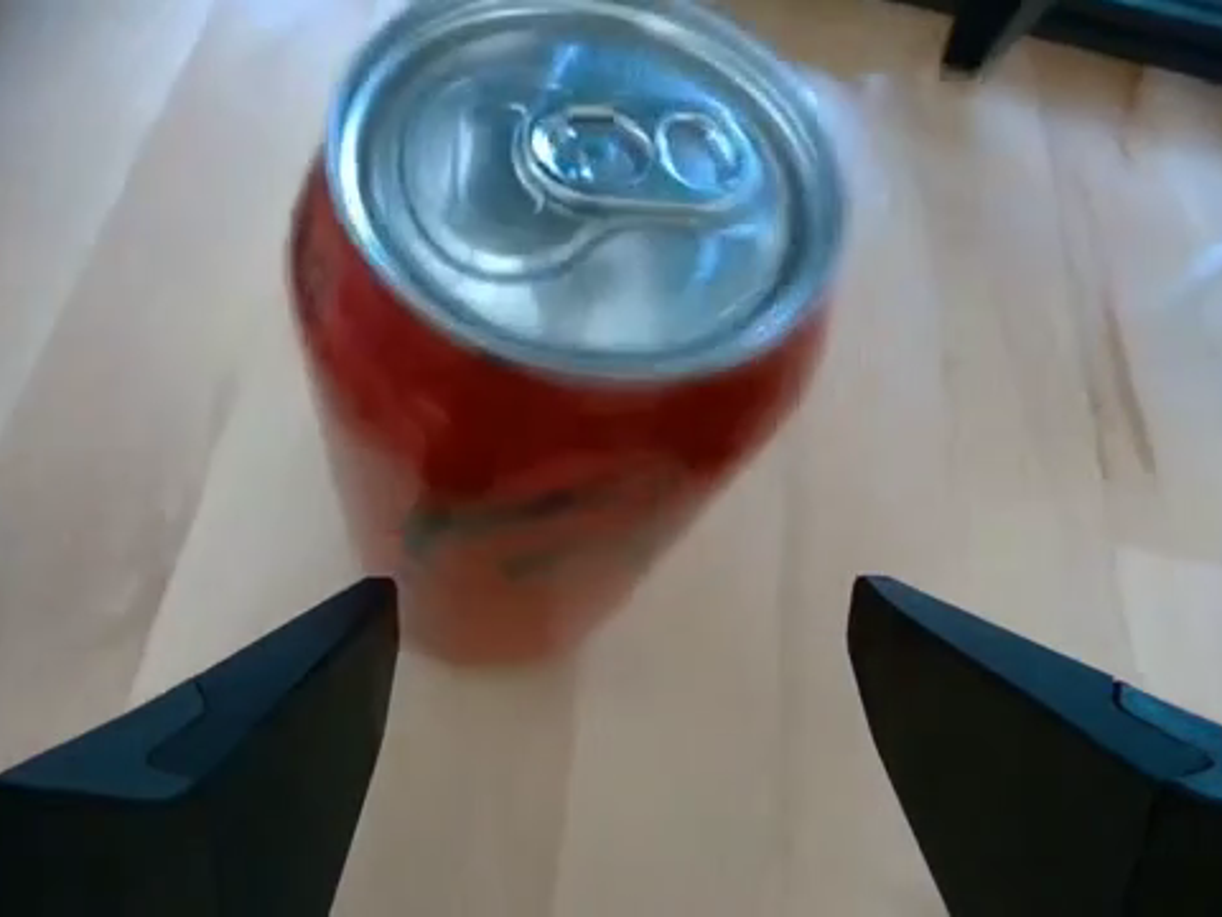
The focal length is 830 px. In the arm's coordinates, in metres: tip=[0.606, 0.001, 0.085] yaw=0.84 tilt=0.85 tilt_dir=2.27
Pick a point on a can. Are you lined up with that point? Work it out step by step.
Can: pixel (614, 138)
Going straight down, the gripper lands at: (531, 724)
Gap right in the picture ≈ -0.008 m (measured parallel to the ground, though from here the point appears right of the landing spot)
Gap up in the picture ≈ 0.043 m
Picture right, in the arm's axes = (cos(yaw), sin(yaw)) = (cos(0.84), sin(0.84)) = (0.667, 0.745)
Picture up, in the arm's axes = (-sin(yaw), cos(yaw)) = (-0.745, 0.667)
Move = gap right × picture right + gap up × picture up = -0.008 × (0.667, 0.745) + 0.043 × (-0.745, 0.667) = (-0.037, 0.023) m
Target = tip + move = (0.606, 0.001) + (-0.037, 0.023) = (0.569, 0.024) m
Length of the move = √((-0.037)² + 0.023²) = 0.044 m
Lined up (within 0.02 m)? 0.044 ≥ 0.02, so no
